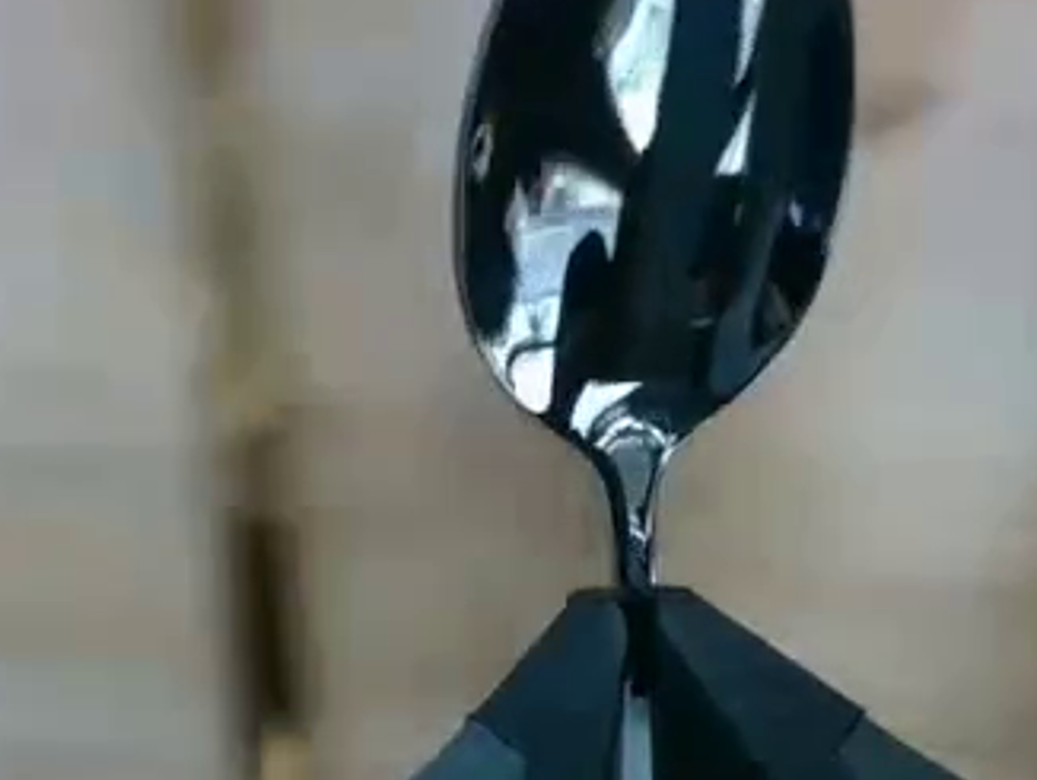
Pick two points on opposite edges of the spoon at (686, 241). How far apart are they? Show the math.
Real size ≈ 3.7 cm
Endpoints: (456, 241), (828, 241)
Size in pixels = 828 − 456 = 372 px
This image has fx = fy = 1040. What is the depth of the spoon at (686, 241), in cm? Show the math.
Distance from the camera = focal length × real size / size in pixels = 1040 × 3.7 / 372 = 10.3 cm
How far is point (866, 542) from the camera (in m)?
0.12
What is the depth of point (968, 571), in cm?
12.5
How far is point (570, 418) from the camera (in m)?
0.10
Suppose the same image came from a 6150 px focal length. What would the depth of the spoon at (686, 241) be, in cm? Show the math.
Distance from the camera = focal length × real size / size in pixels = 6150 × 3.7 / 372 = 61.2 cm
